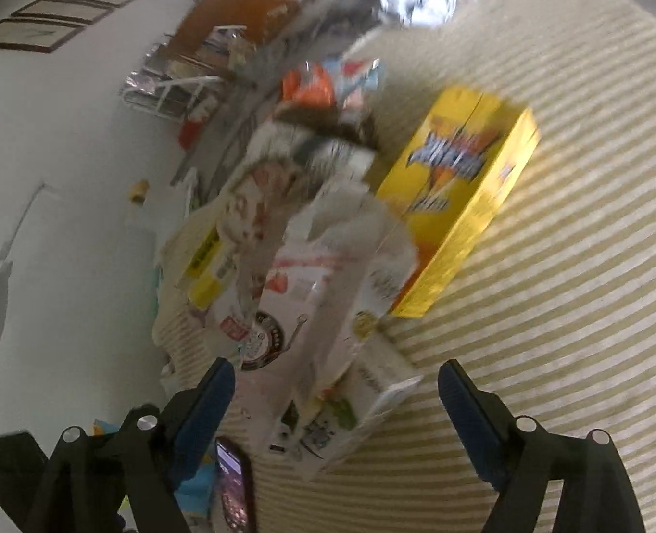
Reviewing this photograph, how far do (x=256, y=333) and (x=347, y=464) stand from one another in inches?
5.28

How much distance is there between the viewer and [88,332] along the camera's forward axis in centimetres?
47.7

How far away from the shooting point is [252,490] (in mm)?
270

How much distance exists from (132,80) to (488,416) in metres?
1.310

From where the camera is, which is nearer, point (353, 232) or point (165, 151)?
point (353, 232)

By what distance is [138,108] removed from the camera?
818 millimetres

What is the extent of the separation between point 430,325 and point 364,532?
0.586ft

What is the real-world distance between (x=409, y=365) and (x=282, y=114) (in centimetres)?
19.7

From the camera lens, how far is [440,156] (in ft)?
0.468

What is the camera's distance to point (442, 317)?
0.164 m

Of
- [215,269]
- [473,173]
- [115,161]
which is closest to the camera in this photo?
[473,173]

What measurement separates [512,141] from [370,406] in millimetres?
157

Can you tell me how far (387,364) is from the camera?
0.521ft

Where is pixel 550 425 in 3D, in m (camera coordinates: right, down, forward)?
(0.116, 0.080, 0.104)

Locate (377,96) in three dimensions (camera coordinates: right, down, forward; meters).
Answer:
(0.041, -0.147, 0.223)

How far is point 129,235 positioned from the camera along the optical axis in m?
0.648

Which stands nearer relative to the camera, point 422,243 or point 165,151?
point 422,243

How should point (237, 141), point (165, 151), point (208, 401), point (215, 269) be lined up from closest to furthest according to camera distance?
point (208, 401) → point (215, 269) → point (237, 141) → point (165, 151)

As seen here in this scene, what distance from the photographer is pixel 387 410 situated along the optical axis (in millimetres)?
161

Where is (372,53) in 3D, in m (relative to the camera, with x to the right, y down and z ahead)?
(0.043, -0.218, 0.241)

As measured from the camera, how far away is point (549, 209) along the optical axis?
12.5 centimetres

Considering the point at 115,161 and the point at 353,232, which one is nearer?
the point at 353,232

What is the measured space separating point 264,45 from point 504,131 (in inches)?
22.66
